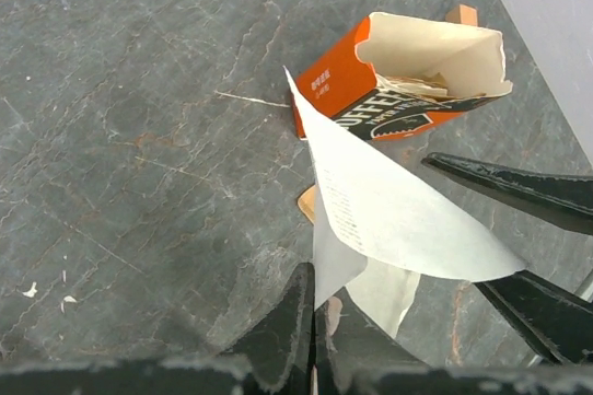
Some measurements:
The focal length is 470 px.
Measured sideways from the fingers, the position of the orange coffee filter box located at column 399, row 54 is 7 centimeters right.
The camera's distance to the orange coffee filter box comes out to 39 centimeters.
